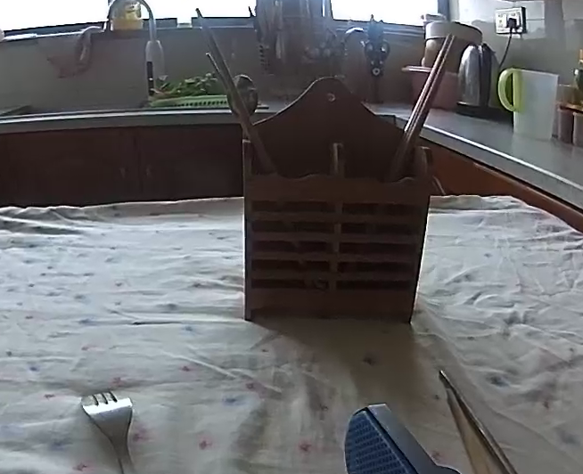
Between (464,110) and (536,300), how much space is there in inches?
49.51

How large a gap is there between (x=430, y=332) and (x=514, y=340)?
0.076 m

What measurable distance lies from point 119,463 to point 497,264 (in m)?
0.457

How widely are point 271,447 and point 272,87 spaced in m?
1.647

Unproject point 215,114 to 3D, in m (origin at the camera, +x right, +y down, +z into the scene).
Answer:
(-0.189, -0.318, 1.399)

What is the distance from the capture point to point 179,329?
405mm

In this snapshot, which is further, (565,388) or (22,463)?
(565,388)

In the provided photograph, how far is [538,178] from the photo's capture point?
2.786ft

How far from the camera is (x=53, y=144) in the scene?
1338mm

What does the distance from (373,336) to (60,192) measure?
119.9cm

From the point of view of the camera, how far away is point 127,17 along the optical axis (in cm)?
175.2

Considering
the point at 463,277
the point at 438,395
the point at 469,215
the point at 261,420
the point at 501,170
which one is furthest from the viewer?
the point at 501,170

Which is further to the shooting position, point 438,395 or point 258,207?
point 258,207

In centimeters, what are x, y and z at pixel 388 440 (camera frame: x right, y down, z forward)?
(2.1, 3.9, 10.2)

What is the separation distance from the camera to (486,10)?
1873 millimetres

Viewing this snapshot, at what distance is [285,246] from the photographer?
42.1 centimetres

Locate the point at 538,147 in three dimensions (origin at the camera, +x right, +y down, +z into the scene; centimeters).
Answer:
(55.7, -18.9, 111.4)

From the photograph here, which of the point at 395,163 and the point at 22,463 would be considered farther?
the point at 395,163

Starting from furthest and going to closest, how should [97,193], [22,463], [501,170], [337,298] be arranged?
[97,193]
[501,170]
[337,298]
[22,463]

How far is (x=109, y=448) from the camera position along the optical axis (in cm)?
27.0

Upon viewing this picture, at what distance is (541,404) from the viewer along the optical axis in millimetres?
340

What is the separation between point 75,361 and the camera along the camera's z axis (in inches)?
13.65

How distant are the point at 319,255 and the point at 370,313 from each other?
0.068 meters
